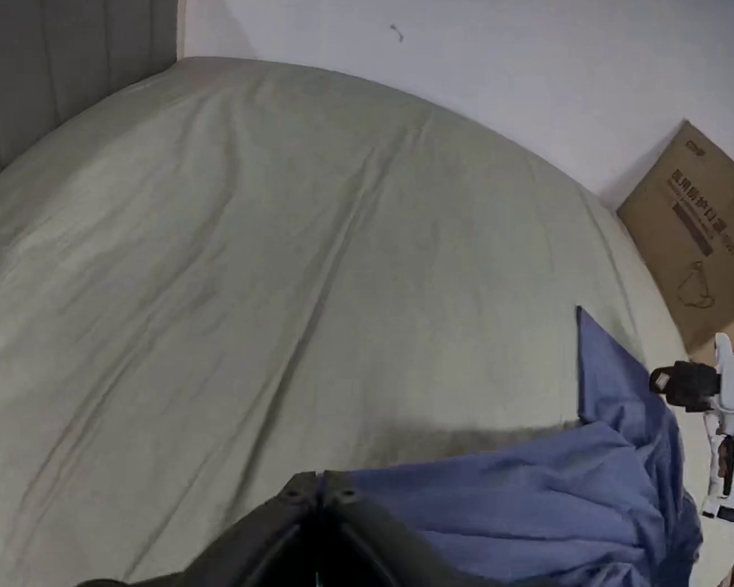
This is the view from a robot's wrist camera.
- depth of the spot at pixel column 129, row 301: 19 centimeters
- closer to camera (the spot at pixel column 537, row 358 vs the spot at pixel column 93, row 236): the spot at pixel column 93, row 236
- distance from camera to the spot at pixel column 436, row 252: 33 centimeters
- the spot at pixel column 514, row 505 distance from the spot at pixel column 568, row 467: 8 centimeters
- Distance (the spot at pixel column 57, row 204, the spot at pixel column 93, row 236): 10 centimeters
- Euclidean the spot at pixel column 129, row 301–the spot at pixel column 537, row 358: 37 centimeters
- depth at the spot at pixel column 57, row 204: 22 centimeters
- camera depth of the spot at pixel column 514, row 505: 19 centimeters
